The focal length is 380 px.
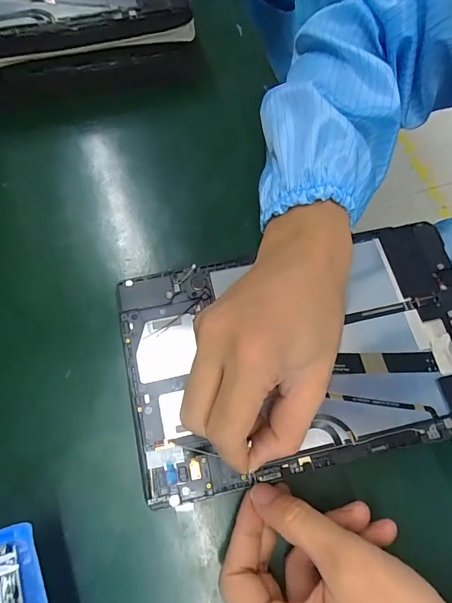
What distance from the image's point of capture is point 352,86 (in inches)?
10.58

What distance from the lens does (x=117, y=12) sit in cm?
31.6

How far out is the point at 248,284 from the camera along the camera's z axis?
0.208 m

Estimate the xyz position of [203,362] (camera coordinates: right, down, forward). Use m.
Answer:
(-0.011, 0.032, 0.189)

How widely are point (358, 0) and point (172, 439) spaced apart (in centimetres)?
32.0

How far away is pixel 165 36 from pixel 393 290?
27.9 cm

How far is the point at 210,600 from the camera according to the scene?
213 millimetres

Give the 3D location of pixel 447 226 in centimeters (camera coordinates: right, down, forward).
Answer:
(24.8, -8.2, 43.7)

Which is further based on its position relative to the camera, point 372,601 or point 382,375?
point 382,375

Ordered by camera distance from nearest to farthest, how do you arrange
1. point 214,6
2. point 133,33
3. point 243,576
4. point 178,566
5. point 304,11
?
point 243,576 → point 178,566 → point 133,33 → point 214,6 → point 304,11

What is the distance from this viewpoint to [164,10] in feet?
1.037

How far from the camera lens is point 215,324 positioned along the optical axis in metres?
0.185

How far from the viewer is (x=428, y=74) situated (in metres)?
0.278

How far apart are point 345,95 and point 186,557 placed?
316 mm

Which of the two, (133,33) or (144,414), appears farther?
(133,33)

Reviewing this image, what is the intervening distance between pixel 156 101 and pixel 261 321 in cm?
30.4

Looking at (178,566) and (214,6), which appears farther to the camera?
(214,6)

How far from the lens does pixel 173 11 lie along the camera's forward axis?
12.57 inches

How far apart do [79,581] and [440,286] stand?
303mm

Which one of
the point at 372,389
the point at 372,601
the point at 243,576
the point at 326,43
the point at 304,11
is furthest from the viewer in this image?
the point at 304,11

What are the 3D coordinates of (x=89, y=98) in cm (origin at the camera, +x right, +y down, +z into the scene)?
(-12.7, -18.6, 35.7)

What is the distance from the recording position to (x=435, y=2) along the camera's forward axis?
0.247 metres

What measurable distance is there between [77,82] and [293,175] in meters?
0.228
